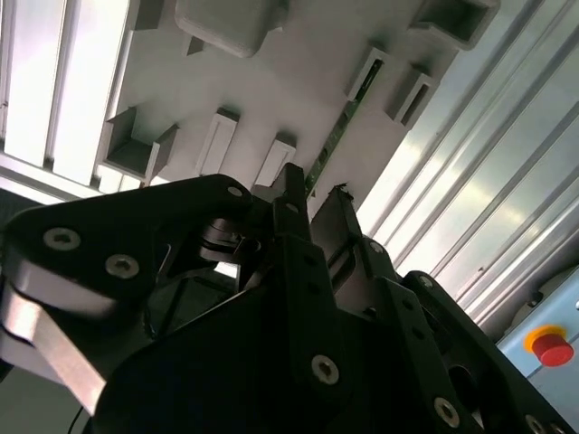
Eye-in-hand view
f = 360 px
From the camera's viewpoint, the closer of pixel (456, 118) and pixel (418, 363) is pixel (418, 363).
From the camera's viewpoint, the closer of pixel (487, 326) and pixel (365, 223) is pixel (365, 223).
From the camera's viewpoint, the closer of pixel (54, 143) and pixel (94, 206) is pixel (94, 206).
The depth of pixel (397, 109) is 24.4 cm.
